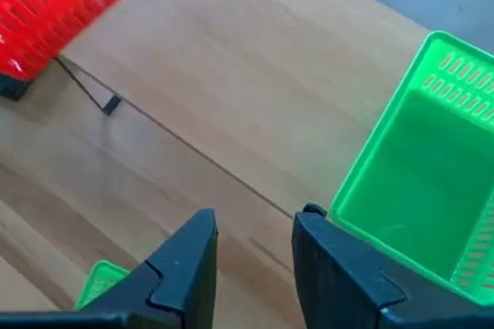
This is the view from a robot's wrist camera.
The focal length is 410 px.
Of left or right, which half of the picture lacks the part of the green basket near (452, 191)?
Left.
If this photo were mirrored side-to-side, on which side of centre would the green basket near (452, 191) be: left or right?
Left.
